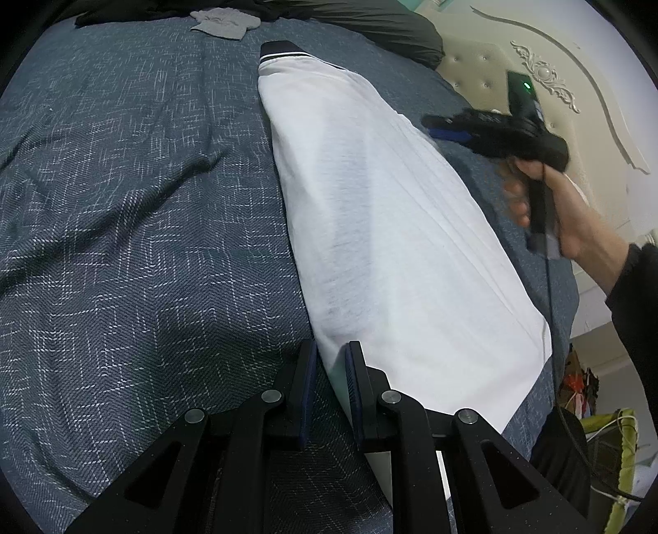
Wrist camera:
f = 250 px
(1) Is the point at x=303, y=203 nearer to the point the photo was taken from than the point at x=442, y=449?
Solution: nope
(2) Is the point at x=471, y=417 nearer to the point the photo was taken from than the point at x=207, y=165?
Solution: yep
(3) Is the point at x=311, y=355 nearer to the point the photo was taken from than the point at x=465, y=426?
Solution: nope
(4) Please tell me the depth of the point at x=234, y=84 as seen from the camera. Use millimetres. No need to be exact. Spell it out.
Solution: one hundred forty-five millimetres
